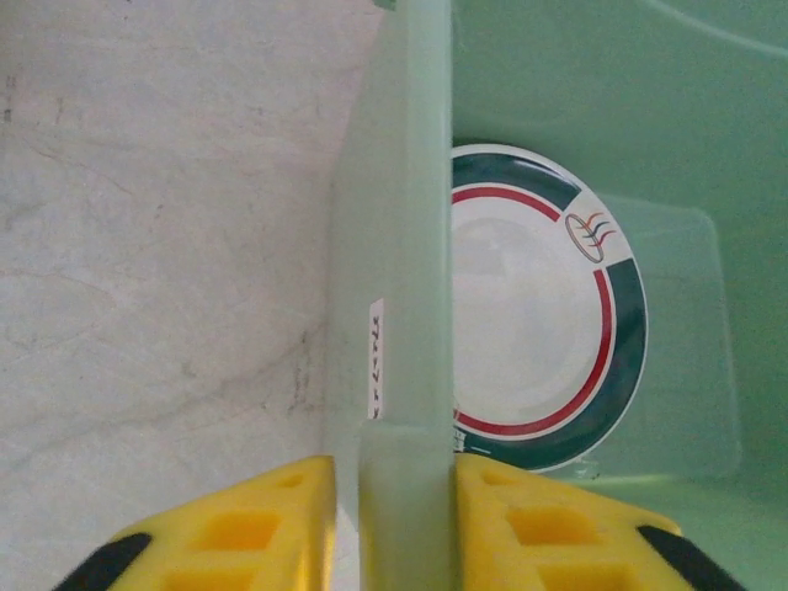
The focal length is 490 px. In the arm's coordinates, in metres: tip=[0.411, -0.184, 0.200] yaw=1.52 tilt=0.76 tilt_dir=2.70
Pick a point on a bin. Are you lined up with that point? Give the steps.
Bin: at (655, 97)
Where the gripper would land if lowered vertically: (391, 480)
Error right in the image ≈ 0.171 m
Error up in the image ≈ 0.168 m
Image right, in the arm's axes = (cos(yaw), sin(yaw)) = (cos(1.52), sin(1.52)) = (0.051, 0.999)
Image up, in the arm's axes = (-sin(yaw), cos(yaw)) = (-0.999, 0.051)
Move = error right × image right + error up × image up = 0.171 × (0.051, 0.999) + 0.168 × (-0.999, 0.051) = (-0.159, 0.179) m
Goal = tip + move = (0.411, -0.184) + (-0.159, 0.179) = (0.252, -0.005) m
Length of the move = √((-0.159)² + 0.179²) = 0.239 m
Lined up (within 0.02 m)? 0.239 ≥ 0.02, so no
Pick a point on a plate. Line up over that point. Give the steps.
Plate: at (550, 323)
Where the gripper would land if lowered vertically: (391, 480)
Error right in the image ≈ 0.151 m
Error up in the image ≈ 0.063 m
Image right, in the arm's axes = (cos(yaw), sin(yaw)) = (cos(1.52), sin(1.52)) = (0.051, 0.999)
Image up, in the arm's axes = (-sin(yaw), cos(yaw)) = (-0.999, 0.051)
Move = error right × image right + error up × image up = 0.151 × (0.051, 0.999) + 0.063 × (-0.999, 0.051) = (-0.055, 0.154) m
Goal = tip + move = (0.411, -0.184) + (-0.055, 0.154) = (0.356, -0.030) m
Length of the move = √((-0.055)² + 0.154²) = 0.164 m
Already lined up (within 0.02 m)? 0.164 ≥ 0.02, so no
